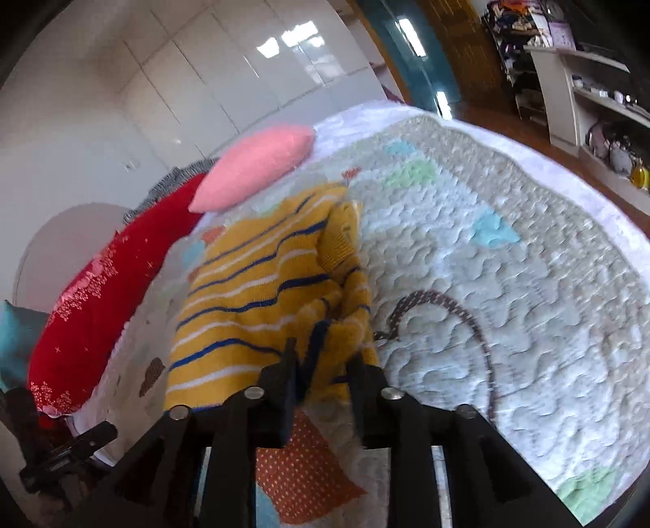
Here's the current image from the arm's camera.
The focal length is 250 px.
- estimated 3D distance, pixel (221,387) to pixel (135,152): 256.9 cm.
- farthest of pixel (191,251) and pixel (221,387): Pixel (191,251).
- viewer distance to pixel (135,152): 163.7 cm.
- d(pixel (188,311), pixel (153,373)): 19.7 cm.
